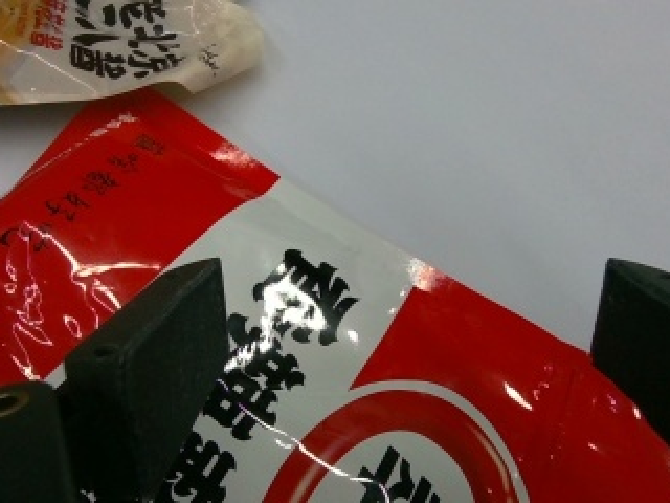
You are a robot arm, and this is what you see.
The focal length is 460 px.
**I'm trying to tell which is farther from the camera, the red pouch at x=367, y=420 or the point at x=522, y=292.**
The point at x=522, y=292

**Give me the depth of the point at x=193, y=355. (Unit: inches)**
3.2 inches

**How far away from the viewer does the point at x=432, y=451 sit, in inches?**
4.6 inches

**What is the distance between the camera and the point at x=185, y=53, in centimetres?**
17.1 centimetres

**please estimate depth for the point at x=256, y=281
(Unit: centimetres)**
13.1 centimetres

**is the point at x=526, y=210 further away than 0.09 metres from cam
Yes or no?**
Yes

